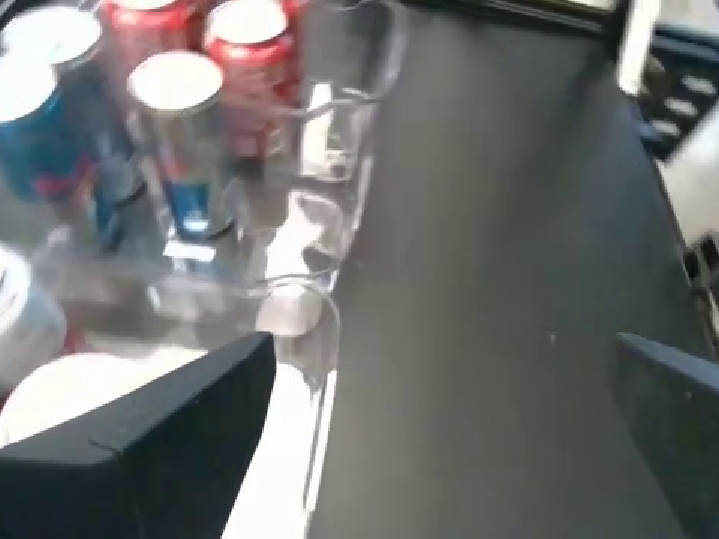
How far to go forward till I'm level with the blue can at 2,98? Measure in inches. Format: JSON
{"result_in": 7.6}
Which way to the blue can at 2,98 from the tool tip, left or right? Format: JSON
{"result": "left"}
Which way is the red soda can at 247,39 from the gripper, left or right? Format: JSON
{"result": "left"}
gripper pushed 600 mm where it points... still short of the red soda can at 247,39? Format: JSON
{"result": false}
